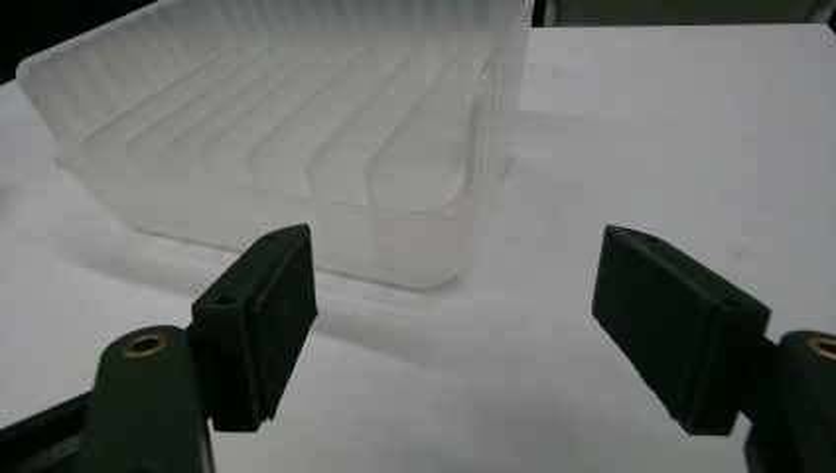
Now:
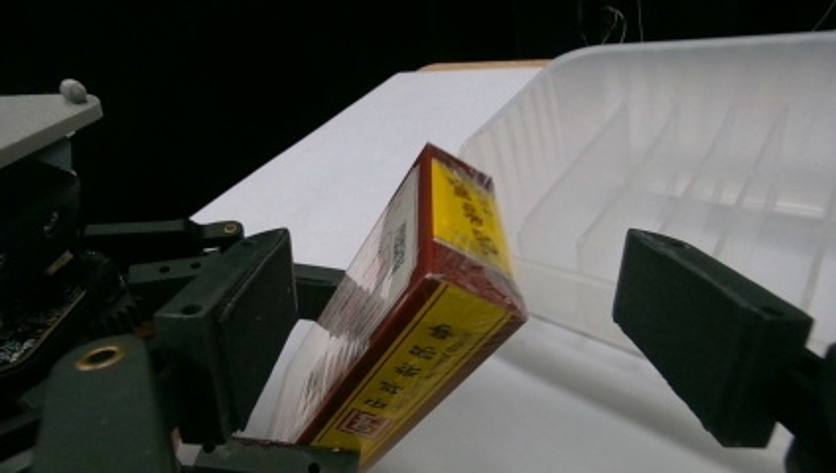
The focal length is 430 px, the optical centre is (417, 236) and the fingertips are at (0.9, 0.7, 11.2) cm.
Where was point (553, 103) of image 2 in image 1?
[166, 32]
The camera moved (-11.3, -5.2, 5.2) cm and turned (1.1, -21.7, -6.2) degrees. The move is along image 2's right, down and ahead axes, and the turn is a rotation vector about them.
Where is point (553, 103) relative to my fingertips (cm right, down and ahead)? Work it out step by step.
Same point in image 1: (166, 32)
Lens distortion: small
Corrected for the turn = (166, 32) rotated by (-1.1, 21.7, 6.2) degrees = (372, 51)
Parallax in x = 372 - 553 = -181 px
Pixels from centre = 372 - 417 = -45 px
Depth = (focal length · move right - pixels from centre · move ahead) / parallax = (430 · (-11.3) - (-45) · 5.2) / (-181) = (-4859 - (-234)) / (-181) = -4625 / (-181) = 25.6 cm
Right of the camera = (x - centre x) · depth / focal length = (553 - 417) · 25.6 / 430 = 8.1 cm
Down from the camera = (y - centre y) · depth / focal length = (103 - 236) · 25.6 / 430 = -7.9 cm
Offset = (right, down, depth) - fingertips = (8.1, -7.9, 25.6) - (0.9, 0.7, 11.2) = (7.2, -8.6, 14.4) cm
Between the fingers? no
